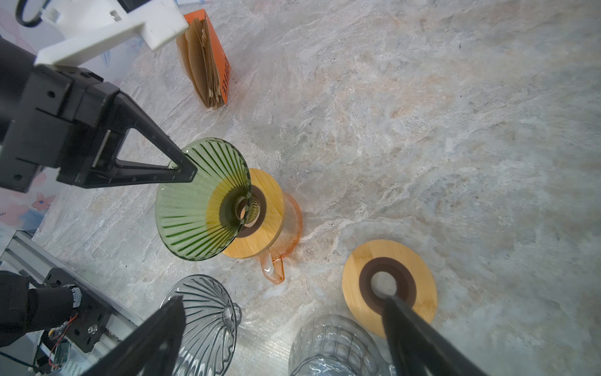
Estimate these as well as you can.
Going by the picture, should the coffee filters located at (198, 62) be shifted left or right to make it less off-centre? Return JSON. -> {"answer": "right"}
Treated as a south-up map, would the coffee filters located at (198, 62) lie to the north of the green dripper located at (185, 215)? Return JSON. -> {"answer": "no"}
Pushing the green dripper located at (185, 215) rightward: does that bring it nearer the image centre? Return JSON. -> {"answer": "yes"}
